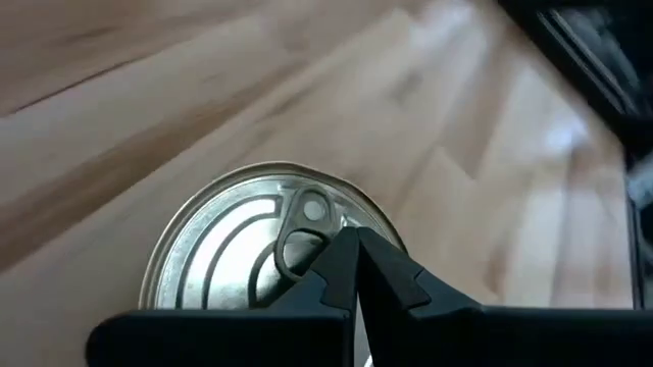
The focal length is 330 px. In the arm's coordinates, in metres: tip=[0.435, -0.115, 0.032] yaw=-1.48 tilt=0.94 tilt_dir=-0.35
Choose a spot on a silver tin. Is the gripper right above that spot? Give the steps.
Silver tin: pixel (211, 269)
Where the gripper would land: (302, 270)
Gap right in the picture ≈ -0.036 m
Gap up in the picture ≈ -0.004 m
Picture right, in the arm's axes = (cos(yaw), sin(yaw)) = (cos(-1.48), sin(-1.48)) = (0.091, -0.996)
Picture up, in the arm's axes = (-sin(yaw), cos(yaw)) = (0.996, 0.091)
Move = gap right × picture right + gap up × picture up = -0.036 × (0.091, -0.996) + (-0.004) × (0.996, 0.091) = (-0.007, 0.035) m
New position = tip + move = (0.435, -0.115) + (-0.007, 0.035) = (0.428, -0.080) m
Length of the move = √((-0.007)² + 0.035²) = 0.036 m
Lined up (within 0.02 m)? 0.036 ≥ 0.02, so no
